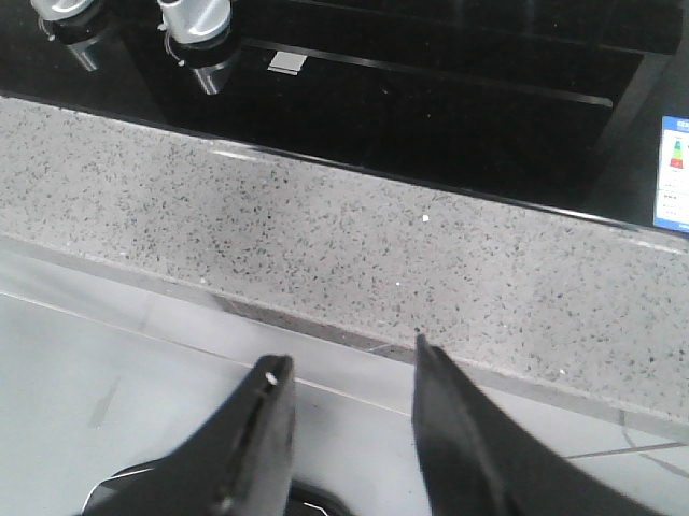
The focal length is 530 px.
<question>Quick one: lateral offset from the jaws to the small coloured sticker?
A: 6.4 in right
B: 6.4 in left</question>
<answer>A</answer>
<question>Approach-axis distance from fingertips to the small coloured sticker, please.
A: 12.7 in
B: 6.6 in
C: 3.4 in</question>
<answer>B</answer>
